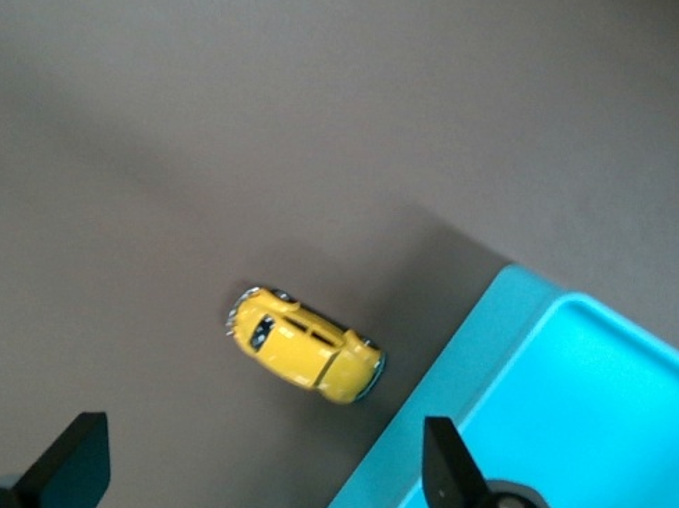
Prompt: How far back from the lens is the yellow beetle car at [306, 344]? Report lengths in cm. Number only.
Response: 35.9

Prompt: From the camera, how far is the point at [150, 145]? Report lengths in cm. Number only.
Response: 35.3

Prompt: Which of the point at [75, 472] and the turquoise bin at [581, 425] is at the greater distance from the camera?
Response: turquoise bin at [581, 425]

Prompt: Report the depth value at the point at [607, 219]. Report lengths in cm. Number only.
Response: 37.3

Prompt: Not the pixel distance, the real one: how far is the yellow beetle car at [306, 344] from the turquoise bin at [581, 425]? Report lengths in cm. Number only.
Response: 22.1

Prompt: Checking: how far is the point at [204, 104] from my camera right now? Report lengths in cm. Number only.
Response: 34.7

